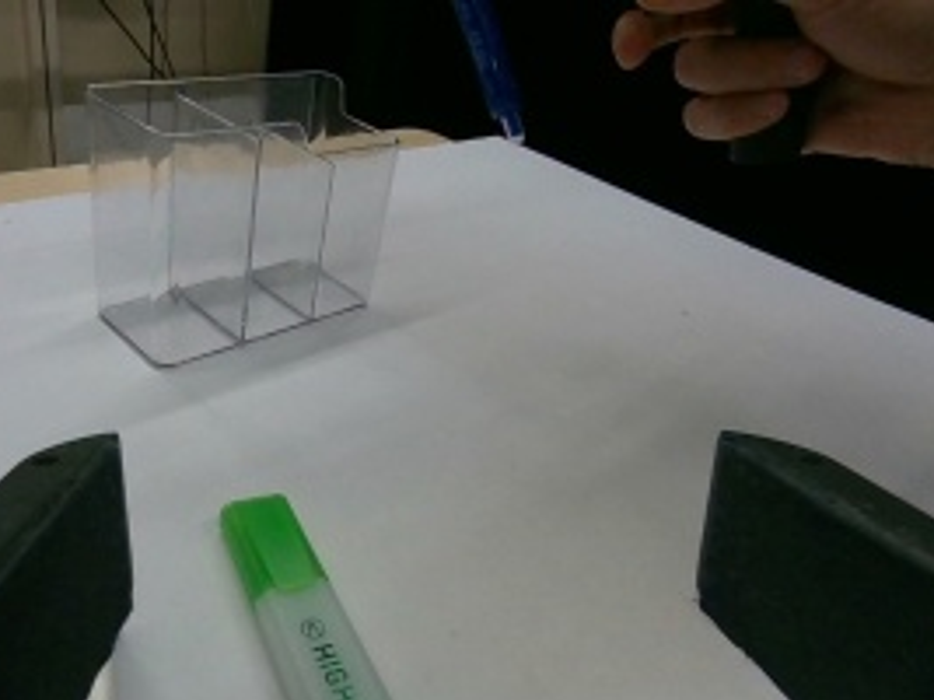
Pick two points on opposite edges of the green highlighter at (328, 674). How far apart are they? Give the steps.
Physical size ~ 2.5 cm
Edge pixels: (285, 691), (370, 658)
Size in the image = sqrt((370 - 285)**2 + (691 - 658)**2) = 91 px
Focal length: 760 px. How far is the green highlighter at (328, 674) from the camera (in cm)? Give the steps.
Depth = focal length * physical size / size in the image = 760 * 2.5 / 91 = 20.9 cm
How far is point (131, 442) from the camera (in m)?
0.289
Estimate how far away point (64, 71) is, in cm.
162.7
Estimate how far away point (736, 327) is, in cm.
45.1
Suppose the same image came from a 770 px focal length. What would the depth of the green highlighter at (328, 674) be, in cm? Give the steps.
Depth = focal length * physical size / size in the image = 770 * 2.5 / 91 = 21.2 cm
